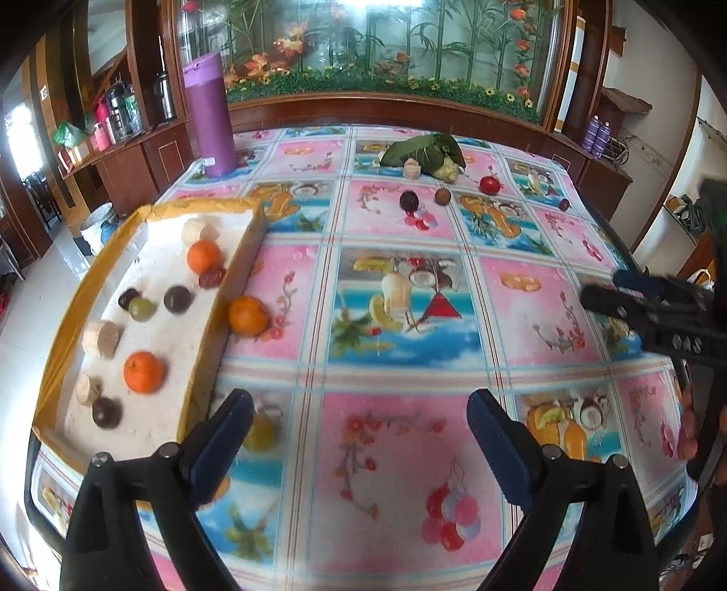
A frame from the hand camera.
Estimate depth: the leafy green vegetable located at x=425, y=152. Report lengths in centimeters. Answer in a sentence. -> Along the camera's viewing axis, the leafy green vegetable located at x=425, y=152 is 36.3 cm out.
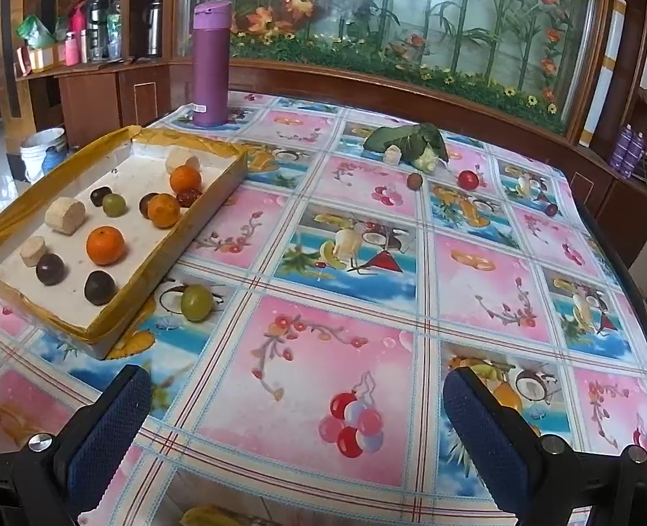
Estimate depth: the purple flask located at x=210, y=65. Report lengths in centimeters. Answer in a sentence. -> Along the camera's viewing axis, the purple flask located at x=210, y=65 is 48.5 cm out.
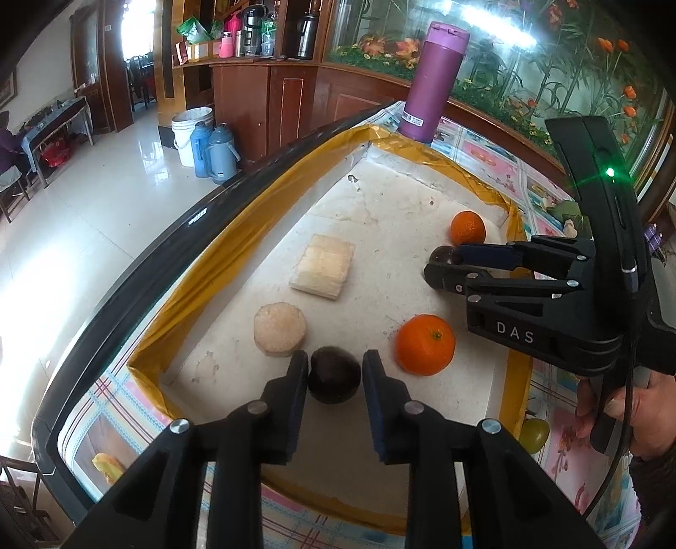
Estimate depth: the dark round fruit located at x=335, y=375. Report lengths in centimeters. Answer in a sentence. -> Along the camera's viewing axis, the dark round fruit located at x=335, y=375 is 11.1 cm out.
